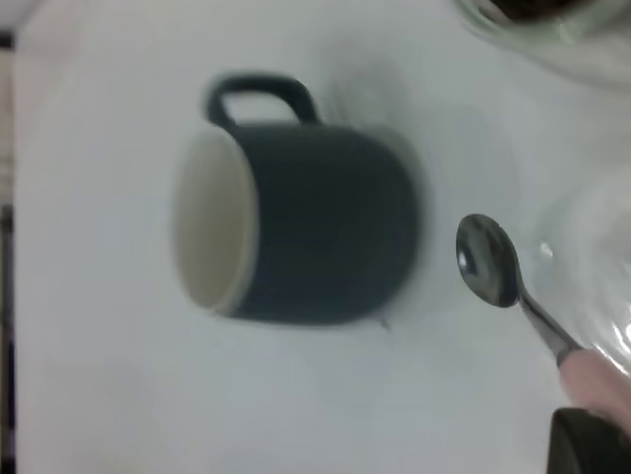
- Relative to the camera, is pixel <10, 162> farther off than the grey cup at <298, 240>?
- Yep
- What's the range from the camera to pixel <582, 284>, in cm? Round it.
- 28 centimetres
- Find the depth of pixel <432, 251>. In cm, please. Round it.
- 34 centimetres
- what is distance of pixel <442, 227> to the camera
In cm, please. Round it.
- 33 centimetres
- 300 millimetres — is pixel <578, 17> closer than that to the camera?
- Yep
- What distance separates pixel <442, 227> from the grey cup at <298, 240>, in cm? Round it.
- 7 centimetres
